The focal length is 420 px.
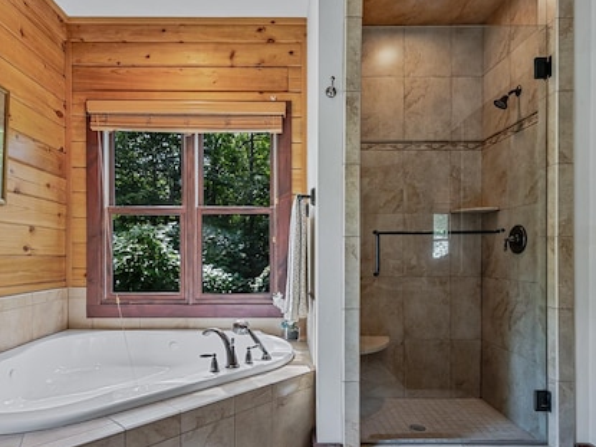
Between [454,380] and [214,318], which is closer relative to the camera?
[454,380]

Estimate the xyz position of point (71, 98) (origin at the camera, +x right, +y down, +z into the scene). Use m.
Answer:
(-1.57, -0.85, 2.95)

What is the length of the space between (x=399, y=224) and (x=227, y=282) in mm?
1327

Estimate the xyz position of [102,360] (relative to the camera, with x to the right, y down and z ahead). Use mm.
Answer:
(-1242, 872, 2575)

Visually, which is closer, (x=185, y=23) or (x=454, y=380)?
(x=454, y=380)

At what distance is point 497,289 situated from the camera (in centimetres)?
227

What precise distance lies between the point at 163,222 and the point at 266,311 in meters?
0.96

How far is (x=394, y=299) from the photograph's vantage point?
2165 millimetres

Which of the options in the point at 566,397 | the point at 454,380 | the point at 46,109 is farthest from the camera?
the point at 46,109

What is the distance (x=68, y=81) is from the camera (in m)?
2.96

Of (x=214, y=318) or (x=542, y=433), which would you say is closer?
(x=542, y=433)

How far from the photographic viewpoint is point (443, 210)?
233 centimetres

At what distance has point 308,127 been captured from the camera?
8.85 feet

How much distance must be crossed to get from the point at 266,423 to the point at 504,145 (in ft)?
6.06

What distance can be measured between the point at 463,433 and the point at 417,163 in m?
1.38

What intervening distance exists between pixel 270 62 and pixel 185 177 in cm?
99

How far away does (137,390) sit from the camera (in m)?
1.52

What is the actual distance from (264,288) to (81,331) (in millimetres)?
1269

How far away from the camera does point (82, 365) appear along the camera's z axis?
251 centimetres

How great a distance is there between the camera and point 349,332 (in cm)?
188

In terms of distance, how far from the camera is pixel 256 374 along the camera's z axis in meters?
1.86

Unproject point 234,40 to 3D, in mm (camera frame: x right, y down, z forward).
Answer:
(-443, -1250, 3029)

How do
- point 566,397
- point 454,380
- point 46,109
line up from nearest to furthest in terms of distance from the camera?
point 566,397
point 454,380
point 46,109
